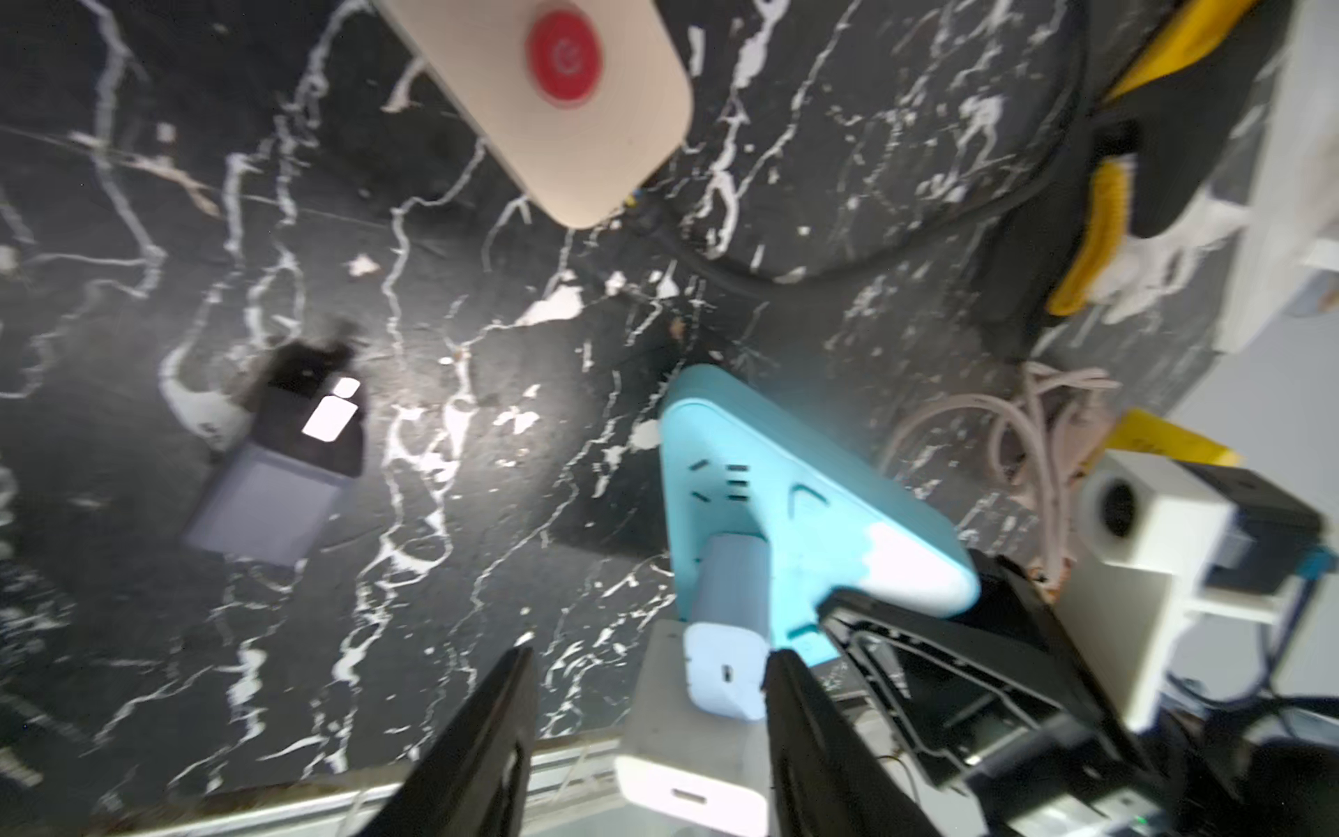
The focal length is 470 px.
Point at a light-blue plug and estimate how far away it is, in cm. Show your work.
Location: (728, 637)
Edge pixels: (687, 627), (768, 627)
Span in pixels = 768 - 687 = 81 px
Physical span ~ 2.5 cm
Depth = focal length * physical span / span in pixels = 470 * 2.5 / 81 = 14.5 cm
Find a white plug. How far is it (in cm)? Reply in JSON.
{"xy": [687, 760], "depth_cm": 15.6}
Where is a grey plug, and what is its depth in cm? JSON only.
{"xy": [268, 499], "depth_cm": 12.0}
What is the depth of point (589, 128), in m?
0.108
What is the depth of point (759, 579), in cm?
16.3
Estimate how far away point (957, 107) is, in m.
0.186
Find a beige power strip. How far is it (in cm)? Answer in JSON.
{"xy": [564, 73], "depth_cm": 9.9}
